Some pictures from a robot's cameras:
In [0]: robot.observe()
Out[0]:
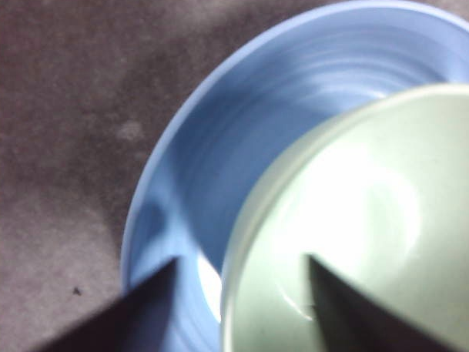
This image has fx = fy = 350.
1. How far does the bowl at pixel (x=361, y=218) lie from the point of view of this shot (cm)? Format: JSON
{"answer_cm": 15.7}
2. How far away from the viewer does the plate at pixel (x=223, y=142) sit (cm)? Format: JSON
{"answer_cm": 14.3}
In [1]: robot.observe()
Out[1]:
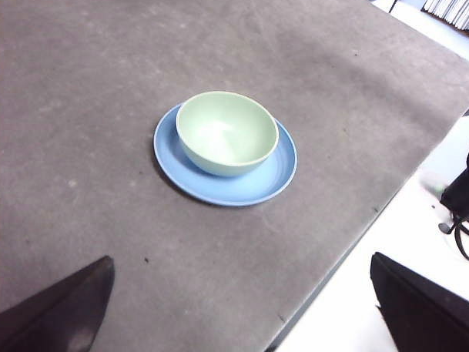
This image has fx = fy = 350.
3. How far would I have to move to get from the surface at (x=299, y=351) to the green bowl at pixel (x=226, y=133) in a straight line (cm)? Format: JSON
{"answer_cm": 30.3}
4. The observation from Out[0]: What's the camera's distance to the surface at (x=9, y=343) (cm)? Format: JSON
{"answer_cm": 14.5}
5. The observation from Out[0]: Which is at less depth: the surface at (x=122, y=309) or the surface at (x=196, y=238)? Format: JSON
{"answer": "surface at (x=122, y=309)"}
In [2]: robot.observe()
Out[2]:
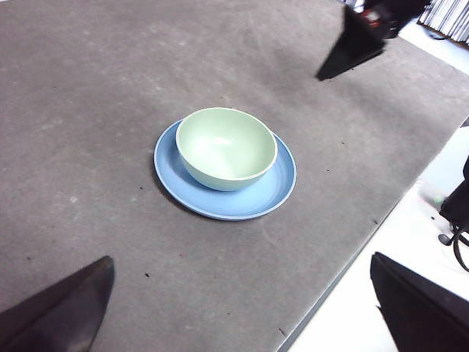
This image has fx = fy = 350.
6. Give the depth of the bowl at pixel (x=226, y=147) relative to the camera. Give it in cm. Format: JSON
{"answer_cm": 52.2}
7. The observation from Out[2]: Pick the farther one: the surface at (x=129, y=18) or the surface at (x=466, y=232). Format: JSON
{"answer": "surface at (x=129, y=18)"}
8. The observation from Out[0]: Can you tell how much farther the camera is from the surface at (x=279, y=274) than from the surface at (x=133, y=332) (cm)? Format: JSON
{"answer_cm": 5.7}
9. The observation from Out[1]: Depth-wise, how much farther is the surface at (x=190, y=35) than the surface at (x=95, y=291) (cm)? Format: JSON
{"answer_cm": 58.1}
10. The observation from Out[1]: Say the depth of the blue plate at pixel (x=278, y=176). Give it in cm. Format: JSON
{"answer_cm": 48.4}
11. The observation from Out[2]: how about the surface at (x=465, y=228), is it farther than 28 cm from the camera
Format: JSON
{"answer": true}
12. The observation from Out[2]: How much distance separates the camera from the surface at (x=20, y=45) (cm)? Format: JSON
{"answer_cm": 61.4}
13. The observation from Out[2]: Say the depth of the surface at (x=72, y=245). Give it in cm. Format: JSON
{"answer_cm": 39.5}
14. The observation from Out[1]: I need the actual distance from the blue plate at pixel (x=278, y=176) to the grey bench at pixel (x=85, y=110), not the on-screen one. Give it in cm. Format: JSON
{"answer_cm": 29.3}
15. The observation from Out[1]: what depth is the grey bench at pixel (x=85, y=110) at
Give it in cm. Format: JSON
{"answer_cm": 51.2}
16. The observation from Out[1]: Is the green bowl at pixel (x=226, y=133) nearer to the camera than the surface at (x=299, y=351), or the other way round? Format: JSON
{"answer": "surface at (x=299, y=351)"}
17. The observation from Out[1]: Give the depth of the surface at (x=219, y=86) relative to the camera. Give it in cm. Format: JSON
{"answer_cm": 61.0}
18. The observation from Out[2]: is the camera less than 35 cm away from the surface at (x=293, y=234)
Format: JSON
{"answer": false}
